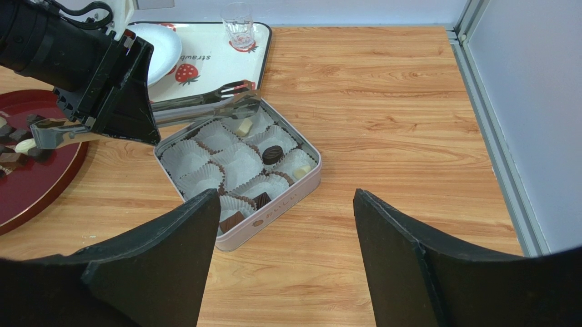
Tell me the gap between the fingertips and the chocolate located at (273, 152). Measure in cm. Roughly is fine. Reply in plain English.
The gap between the jaw tips and the chocolate located at (273, 152) is about 30 cm.
